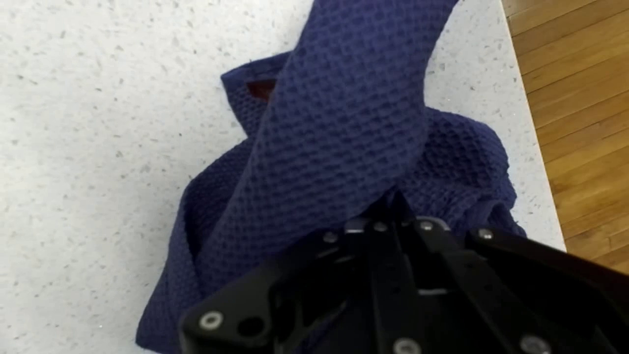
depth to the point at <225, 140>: 0.195 metres
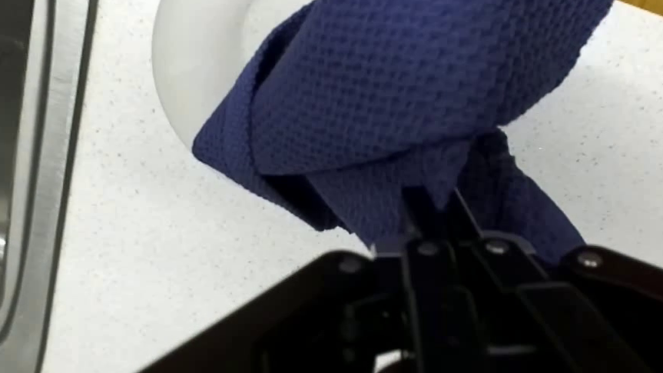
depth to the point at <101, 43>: 0.451 metres
